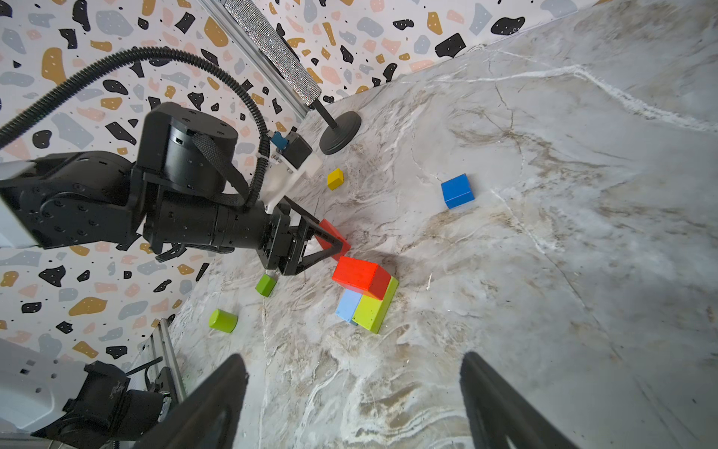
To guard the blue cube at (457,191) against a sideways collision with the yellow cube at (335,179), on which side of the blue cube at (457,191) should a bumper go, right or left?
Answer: Left.
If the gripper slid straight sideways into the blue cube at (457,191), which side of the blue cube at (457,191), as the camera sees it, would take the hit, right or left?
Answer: Left.
